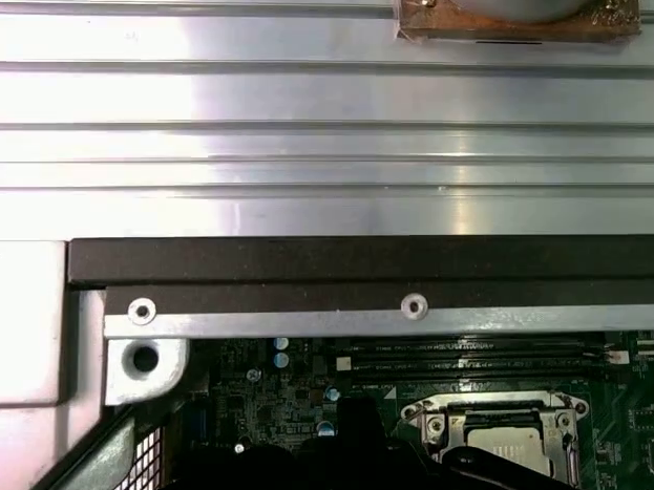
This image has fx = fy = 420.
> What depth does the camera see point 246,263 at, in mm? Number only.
75
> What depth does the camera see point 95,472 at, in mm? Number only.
84
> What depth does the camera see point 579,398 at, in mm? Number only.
222
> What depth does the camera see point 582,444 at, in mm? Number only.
219
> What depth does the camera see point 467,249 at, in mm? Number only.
78
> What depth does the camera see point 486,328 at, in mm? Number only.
77
